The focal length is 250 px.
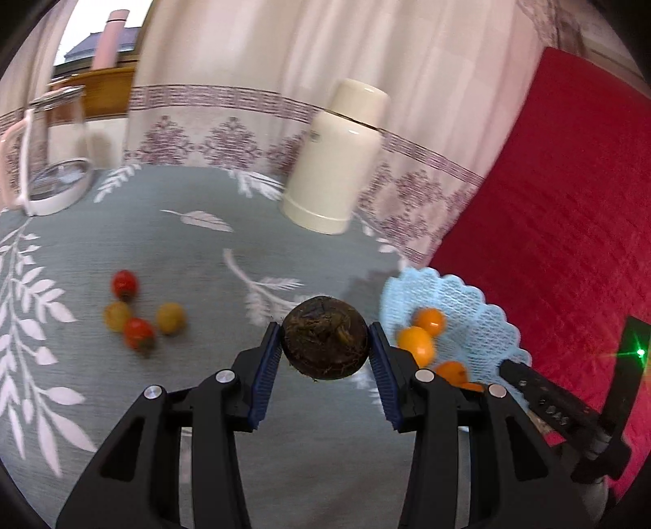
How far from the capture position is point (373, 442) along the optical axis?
0.531 feet

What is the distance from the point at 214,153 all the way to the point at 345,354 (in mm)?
543

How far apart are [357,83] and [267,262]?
28.0 cm

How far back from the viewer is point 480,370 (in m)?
0.250

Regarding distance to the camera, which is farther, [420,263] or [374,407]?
[420,263]

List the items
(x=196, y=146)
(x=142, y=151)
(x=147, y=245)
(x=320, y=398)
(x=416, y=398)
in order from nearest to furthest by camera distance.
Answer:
1. (x=416, y=398)
2. (x=320, y=398)
3. (x=147, y=245)
4. (x=142, y=151)
5. (x=196, y=146)

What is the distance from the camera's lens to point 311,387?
0.619 ft

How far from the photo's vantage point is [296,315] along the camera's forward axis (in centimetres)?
11.2

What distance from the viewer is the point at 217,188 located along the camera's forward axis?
39.3cm

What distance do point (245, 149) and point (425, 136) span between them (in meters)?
0.538

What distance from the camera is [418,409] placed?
6.3 centimetres

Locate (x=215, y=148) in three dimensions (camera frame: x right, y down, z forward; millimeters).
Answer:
(-240, -262, 476)

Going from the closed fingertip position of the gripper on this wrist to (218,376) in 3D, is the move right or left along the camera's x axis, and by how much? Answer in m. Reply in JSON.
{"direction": "left", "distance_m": 0.035}

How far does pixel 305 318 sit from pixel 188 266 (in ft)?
0.629

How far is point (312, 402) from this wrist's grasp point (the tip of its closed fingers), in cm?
8.7

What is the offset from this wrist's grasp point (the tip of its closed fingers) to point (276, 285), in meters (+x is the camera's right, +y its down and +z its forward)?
(-0.051, -0.015, 0.137)

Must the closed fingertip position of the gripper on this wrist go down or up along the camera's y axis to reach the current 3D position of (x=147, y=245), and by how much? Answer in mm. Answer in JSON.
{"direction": "up", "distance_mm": 60}

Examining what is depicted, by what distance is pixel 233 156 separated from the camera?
50.2 centimetres

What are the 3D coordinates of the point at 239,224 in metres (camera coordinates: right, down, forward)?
(-0.117, -0.059, 0.334)

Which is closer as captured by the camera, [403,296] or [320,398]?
[320,398]

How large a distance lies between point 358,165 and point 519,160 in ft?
3.198

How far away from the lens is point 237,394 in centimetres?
7.0

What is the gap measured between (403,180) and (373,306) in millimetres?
591

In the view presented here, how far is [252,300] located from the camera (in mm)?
240

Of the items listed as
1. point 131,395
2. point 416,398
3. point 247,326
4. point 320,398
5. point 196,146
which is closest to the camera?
point 416,398

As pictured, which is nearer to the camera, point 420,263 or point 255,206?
point 255,206

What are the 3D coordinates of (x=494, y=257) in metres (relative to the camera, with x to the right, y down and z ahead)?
(0.717, -0.037, 0.875)
